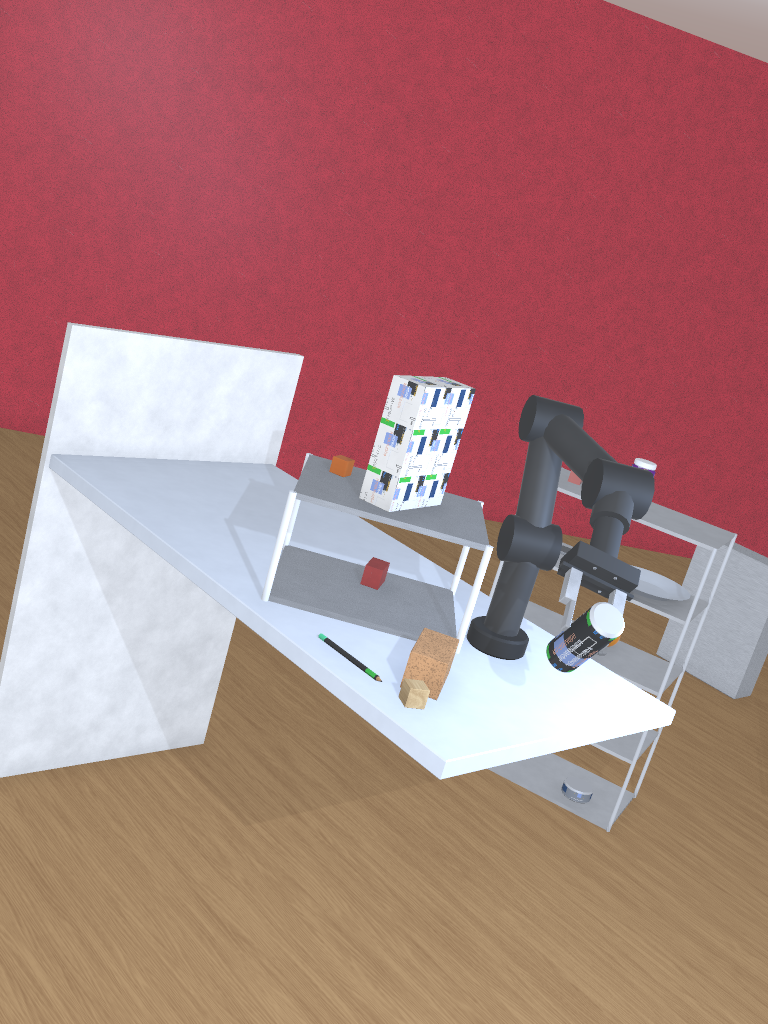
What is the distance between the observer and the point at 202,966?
207.7 cm

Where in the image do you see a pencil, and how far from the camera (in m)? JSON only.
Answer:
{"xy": [349, 657], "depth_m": 1.671}

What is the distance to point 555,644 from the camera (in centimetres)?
156.2

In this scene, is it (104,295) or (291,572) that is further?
(104,295)

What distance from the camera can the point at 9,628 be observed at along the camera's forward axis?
2.340 m

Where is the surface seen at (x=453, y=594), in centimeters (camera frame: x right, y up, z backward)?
(13.1, -15.5, -208.2)

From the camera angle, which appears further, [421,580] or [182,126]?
[182,126]

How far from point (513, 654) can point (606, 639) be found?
1.260 feet

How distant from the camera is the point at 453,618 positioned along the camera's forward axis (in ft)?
6.374

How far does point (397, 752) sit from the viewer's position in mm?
3085

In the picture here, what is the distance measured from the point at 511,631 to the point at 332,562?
0.377 m

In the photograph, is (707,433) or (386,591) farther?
(707,433)

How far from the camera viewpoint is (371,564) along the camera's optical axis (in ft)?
6.491

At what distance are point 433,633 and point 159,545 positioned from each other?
21.41 inches

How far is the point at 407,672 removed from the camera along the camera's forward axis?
1.626 meters

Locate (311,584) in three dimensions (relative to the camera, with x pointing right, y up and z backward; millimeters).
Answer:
(-125, -125, -1908)

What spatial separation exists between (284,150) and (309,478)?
11.080 feet

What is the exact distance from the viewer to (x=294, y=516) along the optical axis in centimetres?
205.1

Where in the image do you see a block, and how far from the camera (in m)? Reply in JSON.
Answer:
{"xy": [342, 466], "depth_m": 1.929}
